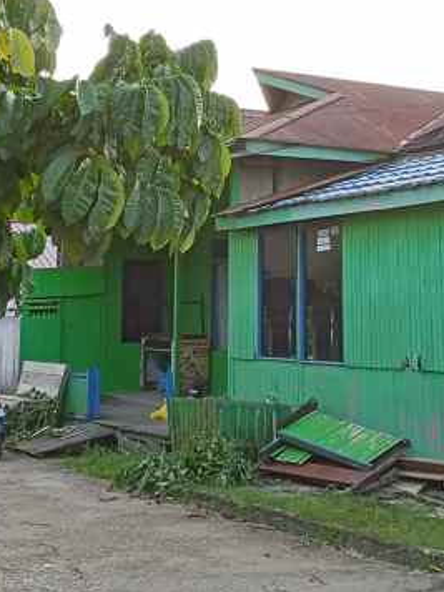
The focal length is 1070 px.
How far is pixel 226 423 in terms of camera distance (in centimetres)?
1197

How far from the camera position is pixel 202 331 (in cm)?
1755

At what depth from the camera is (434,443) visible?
1050 centimetres

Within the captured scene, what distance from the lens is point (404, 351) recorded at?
35.9ft

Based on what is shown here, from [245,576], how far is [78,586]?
1159 mm

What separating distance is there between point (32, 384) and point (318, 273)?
6.08 meters

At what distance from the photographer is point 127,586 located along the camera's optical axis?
7432 millimetres

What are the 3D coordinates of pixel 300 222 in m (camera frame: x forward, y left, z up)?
(12.67, -0.93, 0.88)

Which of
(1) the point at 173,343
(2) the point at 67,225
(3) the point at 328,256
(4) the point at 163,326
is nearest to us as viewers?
(2) the point at 67,225

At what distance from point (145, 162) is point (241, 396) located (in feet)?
33.0

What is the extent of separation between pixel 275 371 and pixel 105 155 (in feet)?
30.9

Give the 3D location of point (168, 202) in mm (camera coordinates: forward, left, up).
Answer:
(3957, 197, 349)

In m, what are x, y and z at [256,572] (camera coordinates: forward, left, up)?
(7.86, -0.25, -1.95)

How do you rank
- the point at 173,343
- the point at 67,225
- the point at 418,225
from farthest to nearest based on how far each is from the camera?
the point at 173,343 → the point at 418,225 → the point at 67,225

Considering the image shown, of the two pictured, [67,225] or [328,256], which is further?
[328,256]

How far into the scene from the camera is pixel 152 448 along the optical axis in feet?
43.3

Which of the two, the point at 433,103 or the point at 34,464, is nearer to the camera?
the point at 34,464

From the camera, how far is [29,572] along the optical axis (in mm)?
7859

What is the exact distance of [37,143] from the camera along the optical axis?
14.1 ft

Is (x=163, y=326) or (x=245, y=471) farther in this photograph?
(x=163, y=326)

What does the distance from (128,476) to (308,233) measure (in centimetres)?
353

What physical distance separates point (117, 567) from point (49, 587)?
752 mm

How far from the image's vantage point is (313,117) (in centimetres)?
1511
